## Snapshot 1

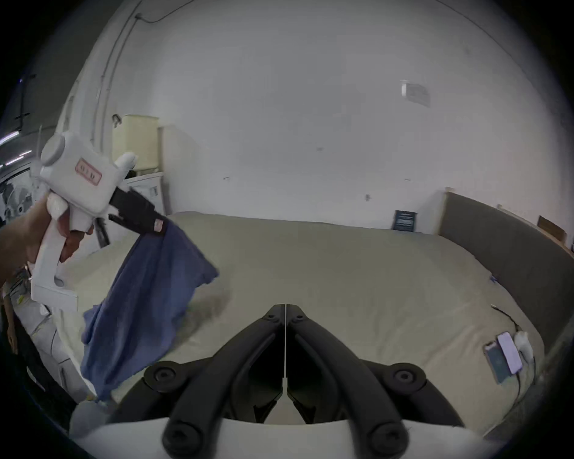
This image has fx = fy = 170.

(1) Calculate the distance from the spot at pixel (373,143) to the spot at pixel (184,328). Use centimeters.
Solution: 125.6
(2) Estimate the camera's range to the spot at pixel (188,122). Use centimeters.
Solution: 108.2
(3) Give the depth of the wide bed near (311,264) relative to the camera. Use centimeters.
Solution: 62.3
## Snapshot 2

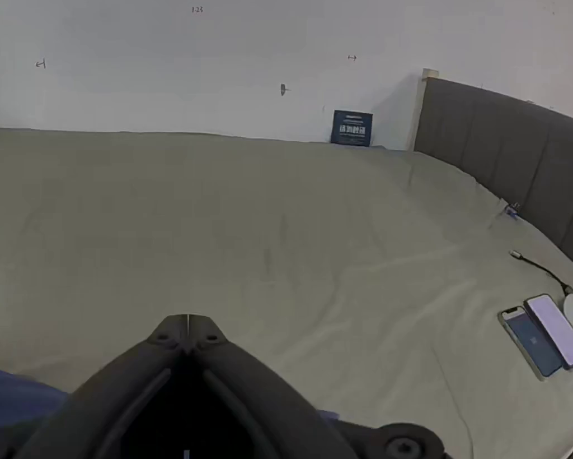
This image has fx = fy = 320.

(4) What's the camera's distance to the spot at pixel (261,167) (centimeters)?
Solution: 84.1
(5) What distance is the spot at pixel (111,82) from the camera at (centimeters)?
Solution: 97.8
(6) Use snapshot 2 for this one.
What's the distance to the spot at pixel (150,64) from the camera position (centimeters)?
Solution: 98.1
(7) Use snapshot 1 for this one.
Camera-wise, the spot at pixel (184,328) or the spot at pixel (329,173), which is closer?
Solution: spot at pixel (184,328)
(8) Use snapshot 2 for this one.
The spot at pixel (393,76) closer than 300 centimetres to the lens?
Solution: yes
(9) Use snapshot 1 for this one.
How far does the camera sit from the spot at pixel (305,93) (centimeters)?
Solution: 88.4
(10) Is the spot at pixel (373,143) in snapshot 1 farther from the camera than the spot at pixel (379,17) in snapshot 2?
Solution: no
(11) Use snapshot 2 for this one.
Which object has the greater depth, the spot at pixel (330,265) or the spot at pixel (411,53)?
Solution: spot at pixel (411,53)
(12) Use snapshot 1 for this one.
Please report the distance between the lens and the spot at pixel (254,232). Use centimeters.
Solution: 91.7
